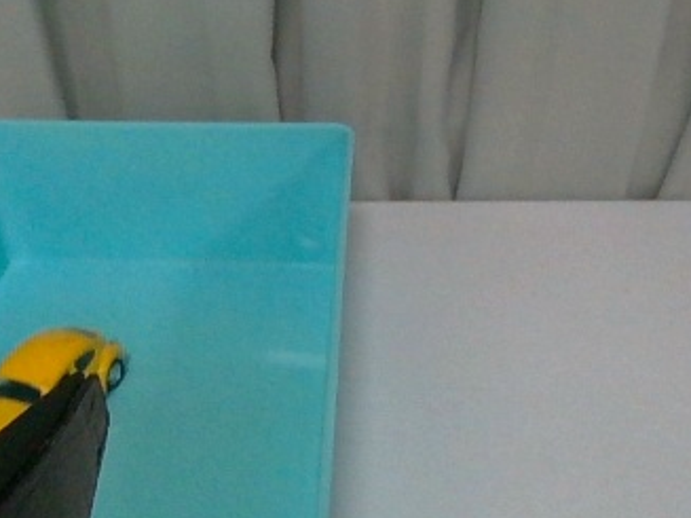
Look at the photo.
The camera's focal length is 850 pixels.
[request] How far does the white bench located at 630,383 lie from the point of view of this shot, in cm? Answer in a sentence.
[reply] The white bench located at 630,383 sits 47.4 centimetres from the camera.
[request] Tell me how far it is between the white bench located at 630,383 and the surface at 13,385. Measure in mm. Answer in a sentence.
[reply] The straight-line distance between the white bench located at 630,383 and the surface at 13,385 is 324 millimetres.
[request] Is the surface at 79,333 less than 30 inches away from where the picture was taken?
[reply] yes
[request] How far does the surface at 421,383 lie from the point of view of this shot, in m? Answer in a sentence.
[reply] The surface at 421,383 lies at roughly 0.471 metres from the camera.
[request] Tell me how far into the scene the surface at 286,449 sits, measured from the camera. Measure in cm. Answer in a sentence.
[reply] The distance between the lens and the surface at 286,449 is 42.4 centimetres.
